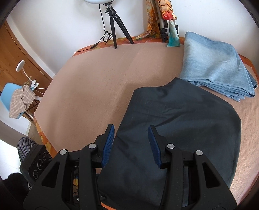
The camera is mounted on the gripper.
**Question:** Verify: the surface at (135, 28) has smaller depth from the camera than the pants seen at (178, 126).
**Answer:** nope

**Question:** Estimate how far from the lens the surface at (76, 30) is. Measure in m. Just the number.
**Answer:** 0.478

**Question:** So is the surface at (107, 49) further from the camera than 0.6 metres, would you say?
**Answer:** nope

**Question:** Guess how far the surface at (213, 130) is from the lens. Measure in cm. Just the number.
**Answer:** 12.0

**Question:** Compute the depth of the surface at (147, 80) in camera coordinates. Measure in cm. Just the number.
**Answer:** 27.7

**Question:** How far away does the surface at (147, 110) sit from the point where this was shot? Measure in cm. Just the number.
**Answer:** 19.0

